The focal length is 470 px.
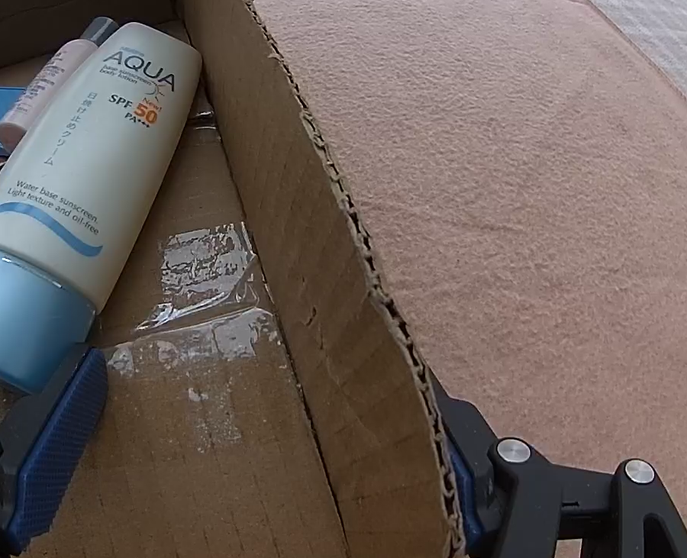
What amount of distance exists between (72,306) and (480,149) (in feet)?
0.507

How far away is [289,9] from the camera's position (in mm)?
213

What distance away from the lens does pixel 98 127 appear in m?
0.117

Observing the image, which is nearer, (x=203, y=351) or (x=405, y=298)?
(x=203, y=351)

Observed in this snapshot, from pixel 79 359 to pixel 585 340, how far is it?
151 millimetres

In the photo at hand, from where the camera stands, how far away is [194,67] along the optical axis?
0.512ft

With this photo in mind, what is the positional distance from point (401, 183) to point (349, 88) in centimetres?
5.3

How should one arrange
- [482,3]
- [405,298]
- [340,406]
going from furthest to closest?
[482,3] > [405,298] > [340,406]

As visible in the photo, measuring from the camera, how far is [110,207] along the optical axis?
114mm

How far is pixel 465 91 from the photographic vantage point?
0.637 ft

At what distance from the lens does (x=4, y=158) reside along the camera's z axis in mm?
140

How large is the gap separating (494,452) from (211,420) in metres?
0.070

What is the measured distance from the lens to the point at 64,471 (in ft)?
0.256

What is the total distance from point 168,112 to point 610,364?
0.561 ft

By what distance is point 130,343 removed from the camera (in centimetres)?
12.0

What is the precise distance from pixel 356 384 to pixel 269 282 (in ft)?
0.171

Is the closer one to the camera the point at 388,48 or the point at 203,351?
the point at 203,351

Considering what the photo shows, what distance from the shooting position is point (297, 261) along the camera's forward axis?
10.8 cm

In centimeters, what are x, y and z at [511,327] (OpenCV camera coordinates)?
(5.4, 1.6, 14.3)

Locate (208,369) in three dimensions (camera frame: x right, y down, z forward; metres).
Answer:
(-0.035, 0.024, 0.120)

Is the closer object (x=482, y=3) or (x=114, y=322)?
(x=114, y=322)

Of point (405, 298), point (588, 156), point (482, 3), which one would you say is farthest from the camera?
point (482, 3)

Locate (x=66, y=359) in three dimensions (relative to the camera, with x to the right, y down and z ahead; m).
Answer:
(-0.063, 0.020, 0.094)
